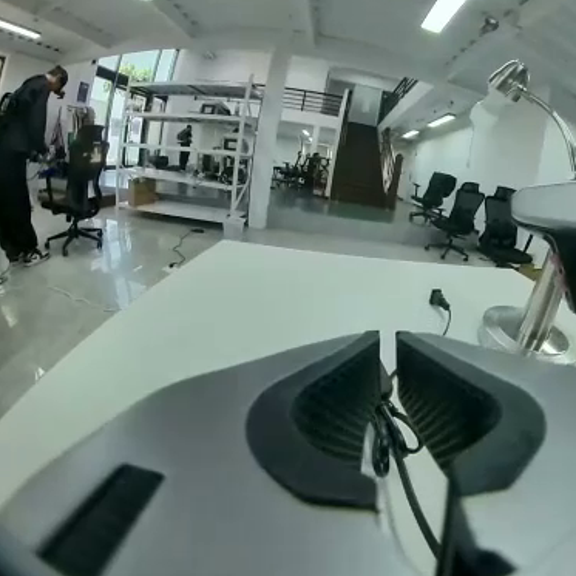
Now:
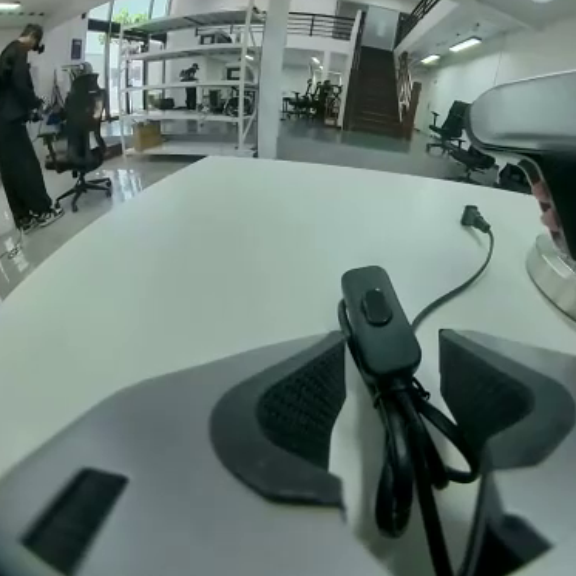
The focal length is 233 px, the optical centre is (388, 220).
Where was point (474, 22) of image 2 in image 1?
[449, 100]
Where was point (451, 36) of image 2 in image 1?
[429, 113]
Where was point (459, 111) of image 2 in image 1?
[439, 183]
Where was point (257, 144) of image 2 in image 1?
[247, 211]
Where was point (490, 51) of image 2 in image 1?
[463, 126]
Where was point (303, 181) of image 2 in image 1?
[306, 270]
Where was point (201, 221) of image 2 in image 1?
[232, 304]
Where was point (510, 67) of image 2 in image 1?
[482, 139]
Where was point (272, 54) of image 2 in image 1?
[267, 129]
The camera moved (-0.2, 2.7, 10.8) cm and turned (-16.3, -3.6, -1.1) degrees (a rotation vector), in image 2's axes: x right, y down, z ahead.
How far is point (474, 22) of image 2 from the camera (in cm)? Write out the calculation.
Match in image 1: (449, 100)
Lens distortion: too large to triangulate
Estimated depth ≈ 316.9 cm
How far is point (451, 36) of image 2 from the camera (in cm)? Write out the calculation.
Match in image 1: (429, 113)
Lens distortion: too large to triangulate
Estimated depth ≈ 389.4 cm
